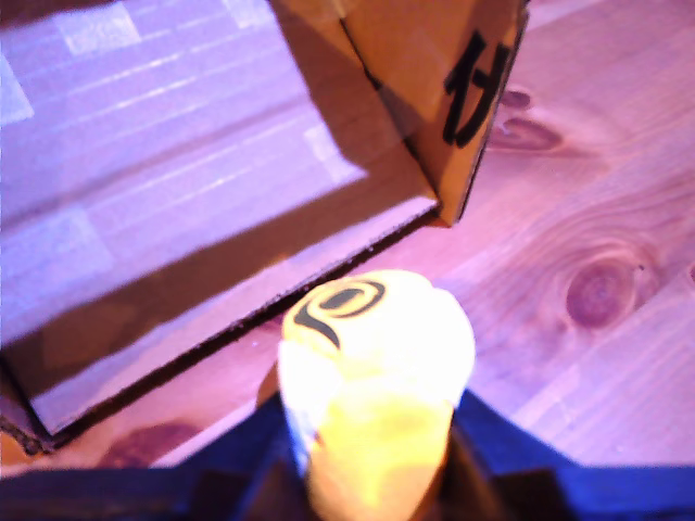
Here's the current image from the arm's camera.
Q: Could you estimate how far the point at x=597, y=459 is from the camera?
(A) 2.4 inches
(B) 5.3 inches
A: (B)
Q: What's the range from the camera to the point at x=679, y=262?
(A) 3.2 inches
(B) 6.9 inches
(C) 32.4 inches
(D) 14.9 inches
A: (B)
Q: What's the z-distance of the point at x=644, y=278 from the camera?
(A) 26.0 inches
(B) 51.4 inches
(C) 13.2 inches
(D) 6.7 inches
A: (D)
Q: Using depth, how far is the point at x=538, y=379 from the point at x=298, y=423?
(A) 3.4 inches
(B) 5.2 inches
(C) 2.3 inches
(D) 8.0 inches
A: (A)
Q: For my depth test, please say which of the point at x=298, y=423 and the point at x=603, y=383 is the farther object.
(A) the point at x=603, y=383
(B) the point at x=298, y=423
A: (A)
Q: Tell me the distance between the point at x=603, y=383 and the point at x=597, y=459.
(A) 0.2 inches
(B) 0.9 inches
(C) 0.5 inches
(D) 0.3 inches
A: (B)
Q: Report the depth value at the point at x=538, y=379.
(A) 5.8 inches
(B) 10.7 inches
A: (A)
